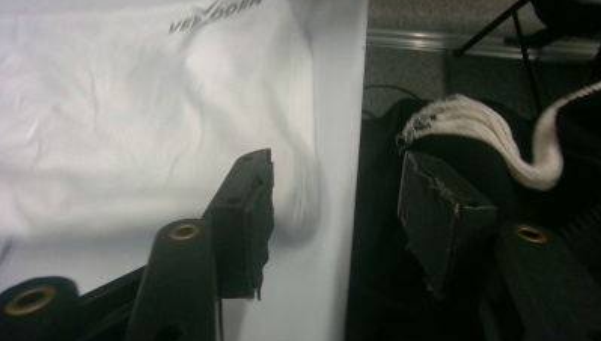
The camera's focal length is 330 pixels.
(1) What's the distance to the white fabric located at (140, 112) from the camera position? [centimetres]
Solution: 20.0
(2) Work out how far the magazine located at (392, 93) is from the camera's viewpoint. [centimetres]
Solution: magazine not visible
(3) What distance separates the spot at (384, 208) from the spot at (205, 52)? [centimetres]
Solution: 16.0
